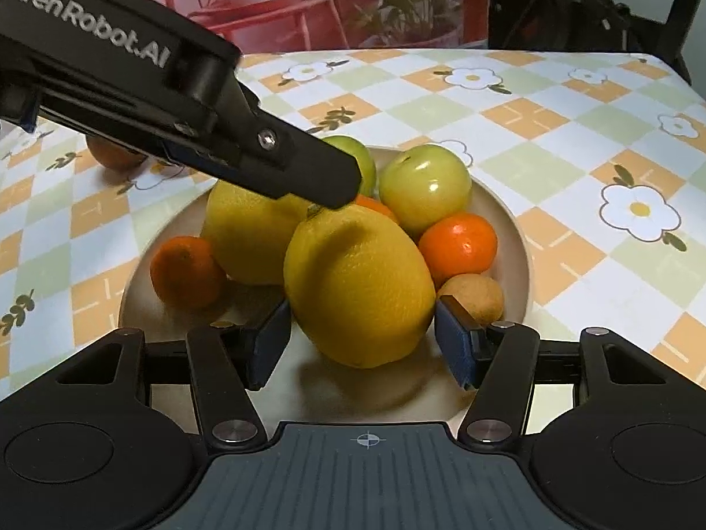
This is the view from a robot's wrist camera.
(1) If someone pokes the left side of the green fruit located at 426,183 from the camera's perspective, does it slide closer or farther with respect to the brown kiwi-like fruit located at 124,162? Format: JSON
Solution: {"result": "farther"}
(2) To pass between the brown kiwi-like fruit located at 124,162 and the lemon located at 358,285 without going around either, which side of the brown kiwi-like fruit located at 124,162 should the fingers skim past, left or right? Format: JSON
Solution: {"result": "right"}
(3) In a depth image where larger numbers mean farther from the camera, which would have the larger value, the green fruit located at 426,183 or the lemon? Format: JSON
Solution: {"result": "the green fruit"}
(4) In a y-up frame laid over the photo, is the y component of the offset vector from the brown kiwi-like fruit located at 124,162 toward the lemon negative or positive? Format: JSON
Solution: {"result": "negative"}
